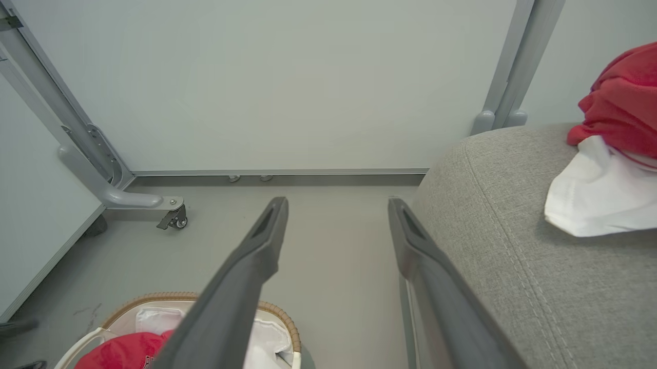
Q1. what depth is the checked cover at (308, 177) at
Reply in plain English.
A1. I can't see the checked cover here.

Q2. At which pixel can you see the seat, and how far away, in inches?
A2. (488, 204), 9 inches

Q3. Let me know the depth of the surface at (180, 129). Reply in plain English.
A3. That's 25 inches.

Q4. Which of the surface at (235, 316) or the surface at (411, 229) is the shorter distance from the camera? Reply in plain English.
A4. The surface at (235, 316) is closer to the camera.

